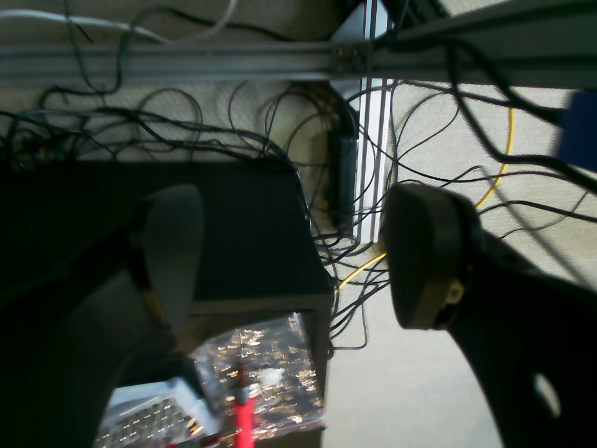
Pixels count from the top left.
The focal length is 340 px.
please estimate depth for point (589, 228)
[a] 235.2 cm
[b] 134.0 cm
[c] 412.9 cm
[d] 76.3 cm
[d] 76.3 cm
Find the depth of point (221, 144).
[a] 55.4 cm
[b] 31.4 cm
[a] 55.4 cm
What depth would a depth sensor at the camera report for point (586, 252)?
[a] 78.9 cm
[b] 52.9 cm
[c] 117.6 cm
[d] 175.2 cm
[a] 78.9 cm
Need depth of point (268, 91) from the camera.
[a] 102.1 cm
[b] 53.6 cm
[b] 53.6 cm
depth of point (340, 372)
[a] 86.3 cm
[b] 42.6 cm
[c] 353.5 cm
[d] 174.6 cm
[a] 86.3 cm
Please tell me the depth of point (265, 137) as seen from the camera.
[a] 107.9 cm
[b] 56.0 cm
[b] 56.0 cm
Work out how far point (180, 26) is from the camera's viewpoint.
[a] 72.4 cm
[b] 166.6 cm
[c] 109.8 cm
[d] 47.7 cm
[d] 47.7 cm
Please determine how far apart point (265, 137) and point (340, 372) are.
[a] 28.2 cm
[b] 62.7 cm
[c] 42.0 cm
[b] 62.7 cm
